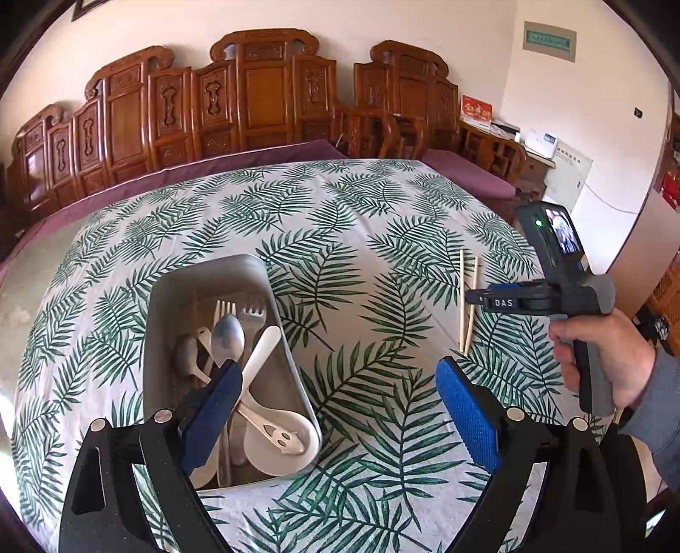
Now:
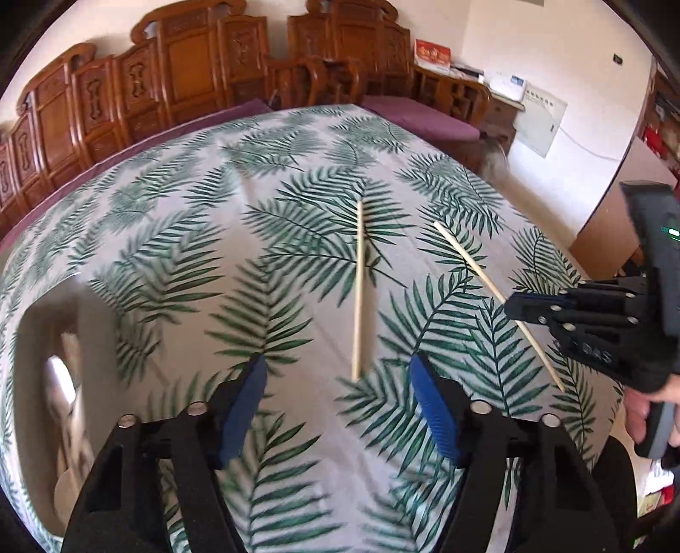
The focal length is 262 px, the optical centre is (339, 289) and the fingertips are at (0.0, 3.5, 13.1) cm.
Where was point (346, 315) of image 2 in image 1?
[450, 315]
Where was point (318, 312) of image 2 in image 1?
[434, 311]
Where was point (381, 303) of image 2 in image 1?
[469, 310]
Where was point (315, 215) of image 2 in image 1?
[419, 251]
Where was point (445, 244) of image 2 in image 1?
[501, 279]
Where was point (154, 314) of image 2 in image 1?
[310, 301]
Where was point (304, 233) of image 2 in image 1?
[414, 262]
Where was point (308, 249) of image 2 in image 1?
[420, 273]
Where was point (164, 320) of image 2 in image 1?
[321, 306]
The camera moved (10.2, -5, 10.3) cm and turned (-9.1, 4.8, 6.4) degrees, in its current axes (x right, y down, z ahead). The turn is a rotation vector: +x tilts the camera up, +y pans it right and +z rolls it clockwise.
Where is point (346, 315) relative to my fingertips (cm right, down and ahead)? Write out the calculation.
In image 1: (450, 315)
Lens distortion: too large to triangulate
Depth ≈ 19.8 cm
Right of the camera = (x − centre x) × depth ÷ focal length = (346 − 339) × 19.8 ÷ 262 = 0.5 cm
Down from the camera = (y − centre y) × depth ÷ focal length = (315 − 289) × 19.8 ÷ 262 = 2.0 cm
Offset = (right, down, depth) − fingertips = (0.5, 2.0, 19.8) − (0.0, 3.5, 13.1) = (0.5, -1.5, 6.7) cm
Between the fingers? no
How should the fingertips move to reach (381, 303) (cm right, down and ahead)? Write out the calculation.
In image 1: (469, 310)
Lens distortion: too large to triangulate
Depth ≈ 20.7 cm
Right of the camera = (x − centre x) × depth ÷ focal length = (381 − 339) × 20.7 ÷ 262 = 3.3 cm
Down from the camera = (y − centre y) × depth ÷ focal length = (303 − 289) × 20.7 ÷ 262 = 1.1 cm
Offset = (right, down, depth) − fingertips = (3.3, 1.1, 20.7) − (0.0, 3.5, 13.1) = (3.3, -2.4, 7.6) cm
Between the fingers? no
